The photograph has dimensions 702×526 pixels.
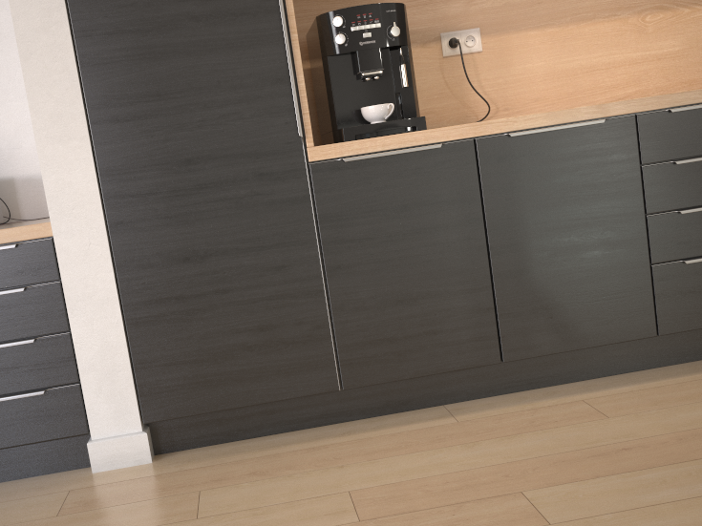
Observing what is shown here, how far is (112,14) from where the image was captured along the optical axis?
235 centimetres

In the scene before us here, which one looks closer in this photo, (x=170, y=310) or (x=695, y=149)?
(x=170, y=310)

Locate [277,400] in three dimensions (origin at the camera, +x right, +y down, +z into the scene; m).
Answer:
(-0.22, 0.41, 2.53)

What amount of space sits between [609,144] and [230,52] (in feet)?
3.81

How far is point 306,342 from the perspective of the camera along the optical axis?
2526 millimetres

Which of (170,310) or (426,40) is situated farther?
(426,40)

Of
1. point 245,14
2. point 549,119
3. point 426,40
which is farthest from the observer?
point 426,40

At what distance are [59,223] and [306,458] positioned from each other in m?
0.97

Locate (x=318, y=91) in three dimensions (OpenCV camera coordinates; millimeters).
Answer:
(-109, -573, 2821)

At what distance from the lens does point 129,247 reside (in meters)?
2.42

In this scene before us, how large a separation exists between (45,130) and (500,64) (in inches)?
64.5

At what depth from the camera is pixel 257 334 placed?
250cm

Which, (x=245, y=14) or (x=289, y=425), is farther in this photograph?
(x=289, y=425)

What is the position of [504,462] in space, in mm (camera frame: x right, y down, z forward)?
(383, 499, 2134)

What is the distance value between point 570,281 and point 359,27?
3.28 feet

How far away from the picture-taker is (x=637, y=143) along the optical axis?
8.53 feet

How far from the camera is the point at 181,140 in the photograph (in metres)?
2.41

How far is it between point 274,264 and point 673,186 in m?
1.24

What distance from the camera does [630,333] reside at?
105 inches

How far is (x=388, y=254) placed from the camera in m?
2.53

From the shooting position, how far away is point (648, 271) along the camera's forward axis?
2.65 metres

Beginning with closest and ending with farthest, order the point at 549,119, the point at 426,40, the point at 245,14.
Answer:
the point at 245,14 < the point at 549,119 < the point at 426,40

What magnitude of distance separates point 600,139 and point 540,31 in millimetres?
722
